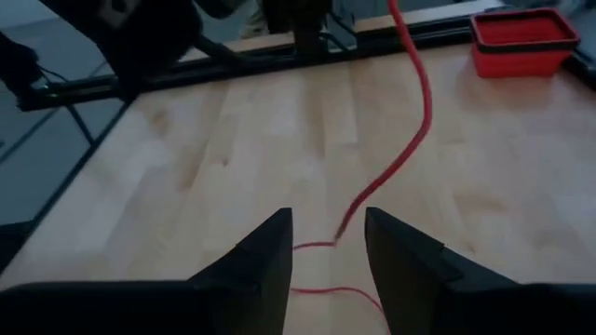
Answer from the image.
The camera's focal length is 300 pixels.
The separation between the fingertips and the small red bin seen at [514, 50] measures 17 inches.
